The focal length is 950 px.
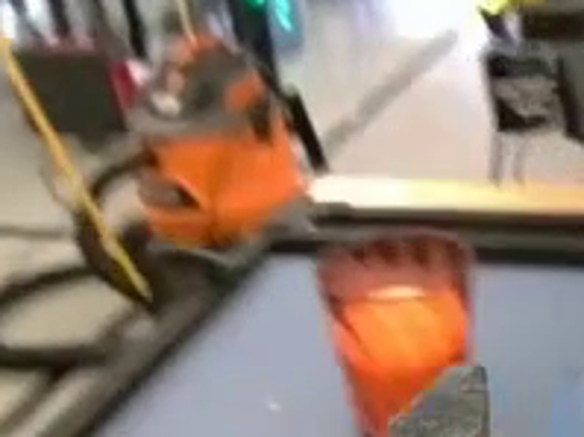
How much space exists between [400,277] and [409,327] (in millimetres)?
36

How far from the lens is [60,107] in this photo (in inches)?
163.56

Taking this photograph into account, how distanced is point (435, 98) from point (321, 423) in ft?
11.124

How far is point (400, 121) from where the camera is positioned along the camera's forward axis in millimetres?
3651

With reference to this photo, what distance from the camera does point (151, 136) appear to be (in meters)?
2.771

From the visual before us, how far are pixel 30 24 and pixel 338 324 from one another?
429.6cm

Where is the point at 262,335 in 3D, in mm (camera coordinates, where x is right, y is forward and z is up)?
(-18, 701, -85)

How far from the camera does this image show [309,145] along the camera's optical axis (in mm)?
3013

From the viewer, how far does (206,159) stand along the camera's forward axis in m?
2.655

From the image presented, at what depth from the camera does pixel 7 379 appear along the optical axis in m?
2.421

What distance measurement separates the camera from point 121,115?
13.193 ft

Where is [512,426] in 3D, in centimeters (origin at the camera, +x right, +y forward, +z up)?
(13.2, 55.2, -12.5)

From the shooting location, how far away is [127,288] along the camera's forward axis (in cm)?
258.7

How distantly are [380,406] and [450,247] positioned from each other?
0.098m

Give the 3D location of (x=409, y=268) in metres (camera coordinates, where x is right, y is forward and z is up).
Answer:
(0.068, 0.540, -0.028)

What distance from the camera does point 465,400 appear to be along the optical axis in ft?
0.296

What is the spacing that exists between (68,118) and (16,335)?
1751 mm
